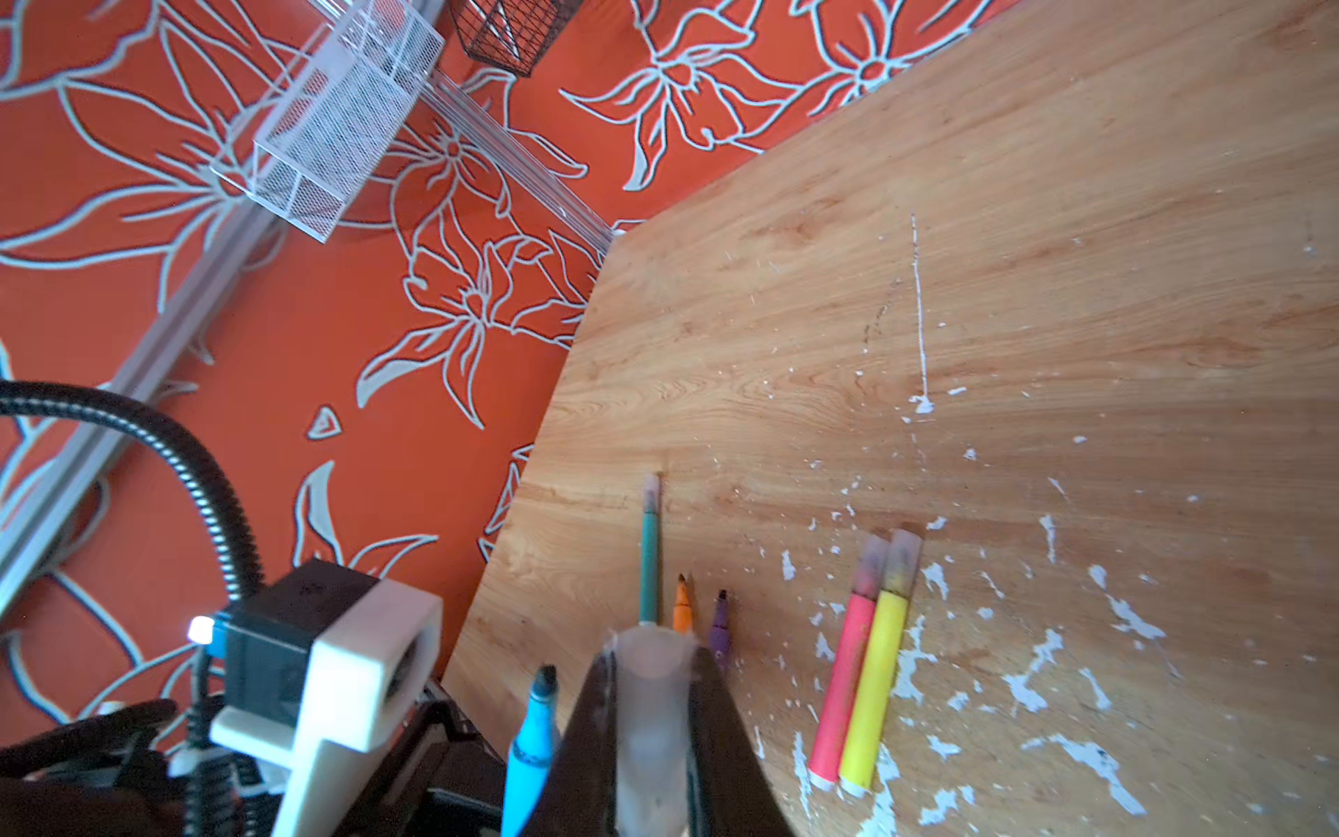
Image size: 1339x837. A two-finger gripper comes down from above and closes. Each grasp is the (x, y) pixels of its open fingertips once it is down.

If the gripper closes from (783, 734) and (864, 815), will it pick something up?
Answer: No

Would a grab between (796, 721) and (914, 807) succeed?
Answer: No

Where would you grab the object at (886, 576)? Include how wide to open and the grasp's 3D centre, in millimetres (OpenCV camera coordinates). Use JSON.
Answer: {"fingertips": [[831, 633], [919, 672]], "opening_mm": 52, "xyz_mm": [127, 134, 273]}

